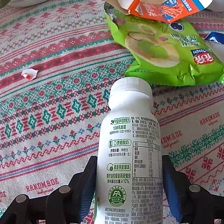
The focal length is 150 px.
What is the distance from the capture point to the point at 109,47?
19.2 centimetres

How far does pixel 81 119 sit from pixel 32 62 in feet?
0.359

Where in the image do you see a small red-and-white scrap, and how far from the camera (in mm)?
(29,73), 172 mm

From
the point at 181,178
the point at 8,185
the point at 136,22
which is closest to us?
the point at 181,178

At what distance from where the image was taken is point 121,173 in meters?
0.085

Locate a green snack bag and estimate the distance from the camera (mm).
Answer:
(159, 51), 160 mm

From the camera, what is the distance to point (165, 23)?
186mm

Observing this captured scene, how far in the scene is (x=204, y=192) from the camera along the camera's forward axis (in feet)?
0.201

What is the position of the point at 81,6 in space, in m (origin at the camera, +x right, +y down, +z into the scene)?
(-0.061, -0.188, 0.224)

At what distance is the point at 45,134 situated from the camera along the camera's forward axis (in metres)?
0.150

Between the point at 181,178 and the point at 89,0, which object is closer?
the point at 181,178

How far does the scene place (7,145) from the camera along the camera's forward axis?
0.469 feet

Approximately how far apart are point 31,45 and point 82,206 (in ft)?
0.710

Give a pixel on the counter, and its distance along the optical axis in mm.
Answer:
[9, 107], 158 mm

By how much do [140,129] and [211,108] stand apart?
135 millimetres

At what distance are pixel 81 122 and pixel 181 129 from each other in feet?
0.364

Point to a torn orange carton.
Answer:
(159,2)

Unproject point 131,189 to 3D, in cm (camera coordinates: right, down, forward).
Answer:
(1.0, 4.4, 7.9)

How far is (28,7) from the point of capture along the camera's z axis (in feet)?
0.741

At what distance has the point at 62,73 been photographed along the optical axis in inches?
6.90

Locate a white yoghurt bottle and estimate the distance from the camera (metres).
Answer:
[128, 172], 0.084 metres

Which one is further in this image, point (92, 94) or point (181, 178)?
point (92, 94)
